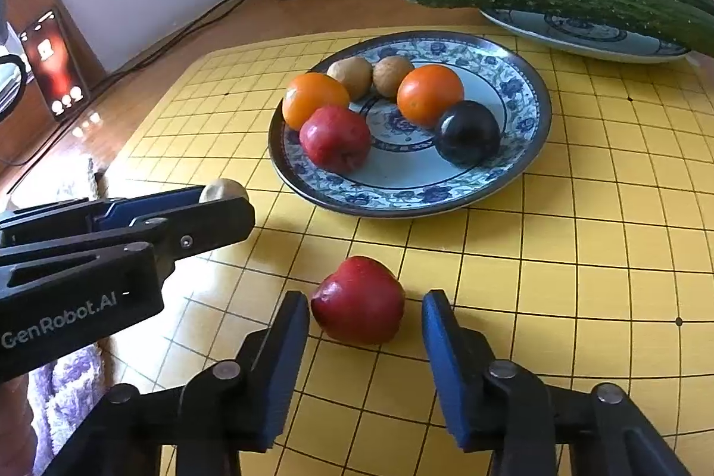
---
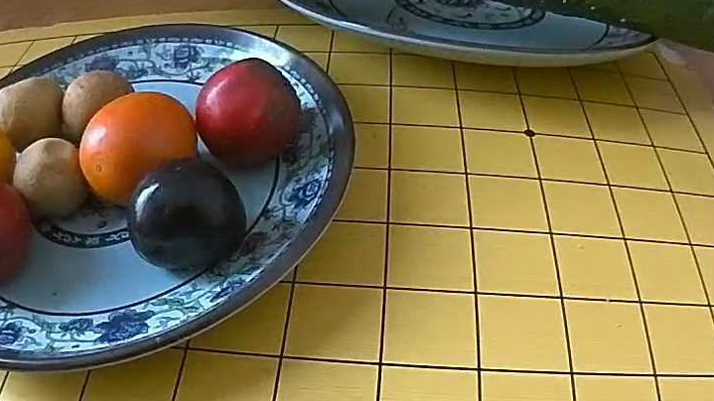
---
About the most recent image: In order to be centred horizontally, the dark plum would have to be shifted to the right.
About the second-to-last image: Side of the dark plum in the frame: right.
